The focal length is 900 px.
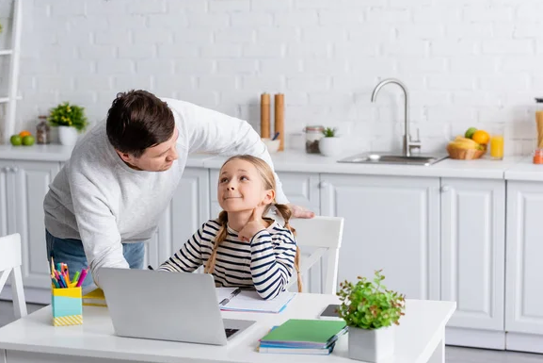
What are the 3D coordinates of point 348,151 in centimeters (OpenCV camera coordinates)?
(39, -15, 459)

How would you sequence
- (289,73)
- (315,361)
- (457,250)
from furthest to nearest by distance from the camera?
(289,73), (457,250), (315,361)

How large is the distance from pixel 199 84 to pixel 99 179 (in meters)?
2.45

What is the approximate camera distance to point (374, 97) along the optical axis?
170 inches

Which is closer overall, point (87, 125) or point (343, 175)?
point (343, 175)

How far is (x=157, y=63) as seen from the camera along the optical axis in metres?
4.89

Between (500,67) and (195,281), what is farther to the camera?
(500,67)

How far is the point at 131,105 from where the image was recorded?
2231mm

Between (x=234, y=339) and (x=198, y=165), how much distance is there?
92.7 inches

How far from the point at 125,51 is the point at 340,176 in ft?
5.16

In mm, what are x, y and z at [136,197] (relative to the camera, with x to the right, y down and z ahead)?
(-385, 46, 2575)

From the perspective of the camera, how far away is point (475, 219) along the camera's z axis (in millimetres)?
3878

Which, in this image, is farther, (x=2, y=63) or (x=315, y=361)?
(x=2, y=63)

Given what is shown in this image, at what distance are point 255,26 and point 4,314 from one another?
1.96 meters

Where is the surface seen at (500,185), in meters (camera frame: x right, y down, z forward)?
(0.97, 0.02, 3.81)

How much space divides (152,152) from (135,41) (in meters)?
2.75

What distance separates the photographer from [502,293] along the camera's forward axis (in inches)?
153

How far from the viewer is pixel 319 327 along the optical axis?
2.01 meters

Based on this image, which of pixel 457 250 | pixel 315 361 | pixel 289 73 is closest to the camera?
pixel 315 361

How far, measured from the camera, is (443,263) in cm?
396

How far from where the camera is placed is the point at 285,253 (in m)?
2.42

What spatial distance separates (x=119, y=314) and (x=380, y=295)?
24.0 inches

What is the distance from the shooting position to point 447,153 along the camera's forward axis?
14.6 feet
